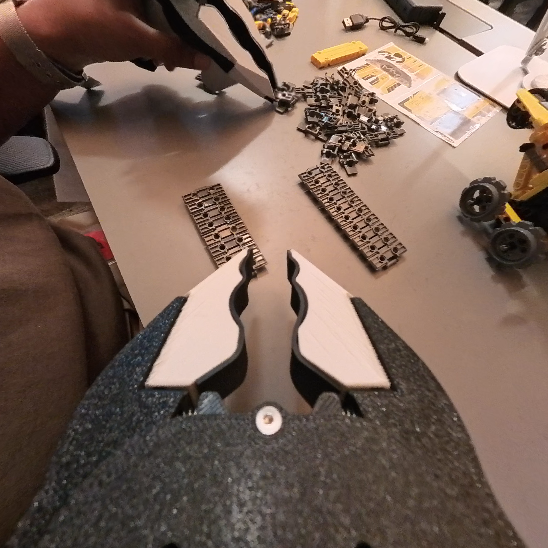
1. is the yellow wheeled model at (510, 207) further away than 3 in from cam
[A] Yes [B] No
[A] Yes
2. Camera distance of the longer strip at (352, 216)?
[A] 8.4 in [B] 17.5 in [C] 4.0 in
[A] 8.4 in
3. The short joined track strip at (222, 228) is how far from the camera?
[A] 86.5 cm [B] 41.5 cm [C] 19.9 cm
[C] 19.9 cm
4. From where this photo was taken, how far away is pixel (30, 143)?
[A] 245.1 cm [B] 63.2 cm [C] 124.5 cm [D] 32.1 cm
[D] 32.1 cm
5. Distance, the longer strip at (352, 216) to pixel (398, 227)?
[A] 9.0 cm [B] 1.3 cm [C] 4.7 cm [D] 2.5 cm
[C] 4.7 cm
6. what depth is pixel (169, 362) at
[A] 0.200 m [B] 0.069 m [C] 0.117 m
[B] 0.069 m
